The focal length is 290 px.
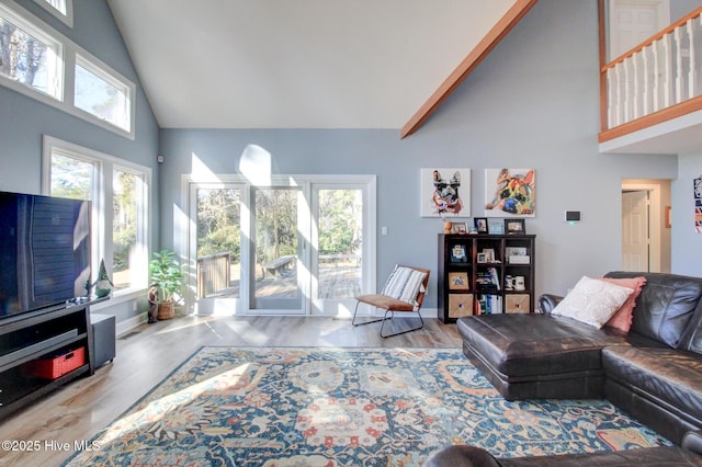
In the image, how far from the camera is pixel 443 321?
4.00 m

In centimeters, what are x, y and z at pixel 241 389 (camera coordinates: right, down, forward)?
(-86, 123, 231)

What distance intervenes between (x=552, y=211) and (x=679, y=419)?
10.5 feet

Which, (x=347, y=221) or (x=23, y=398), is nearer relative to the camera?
(x=23, y=398)

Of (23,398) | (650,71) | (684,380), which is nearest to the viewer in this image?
(684,380)

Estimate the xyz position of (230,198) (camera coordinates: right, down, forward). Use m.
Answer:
(-1.80, -0.52, 4.40)

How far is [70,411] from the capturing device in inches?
81.0

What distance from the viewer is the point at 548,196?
14.1 feet

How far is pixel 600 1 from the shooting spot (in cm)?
420

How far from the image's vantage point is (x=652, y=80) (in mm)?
3648

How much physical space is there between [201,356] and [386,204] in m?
2.95

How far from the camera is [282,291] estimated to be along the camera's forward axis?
14.5 ft

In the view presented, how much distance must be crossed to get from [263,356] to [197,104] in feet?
11.5

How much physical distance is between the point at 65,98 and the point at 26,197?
1.24m

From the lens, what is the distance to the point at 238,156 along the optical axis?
4.34 m

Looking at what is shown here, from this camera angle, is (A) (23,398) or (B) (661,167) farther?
(B) (661,167)

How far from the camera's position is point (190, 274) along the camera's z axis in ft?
14.3

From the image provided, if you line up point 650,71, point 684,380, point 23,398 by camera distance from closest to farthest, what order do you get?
point 684,380
point 23,398
point 650,71

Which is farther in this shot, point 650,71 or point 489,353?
point 650,71

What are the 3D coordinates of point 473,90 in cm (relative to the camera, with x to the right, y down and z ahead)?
(176, -206, 422)

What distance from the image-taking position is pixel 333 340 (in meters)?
3.37

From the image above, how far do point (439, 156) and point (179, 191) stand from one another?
12.7 feet

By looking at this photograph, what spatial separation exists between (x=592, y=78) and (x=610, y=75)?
0.19m
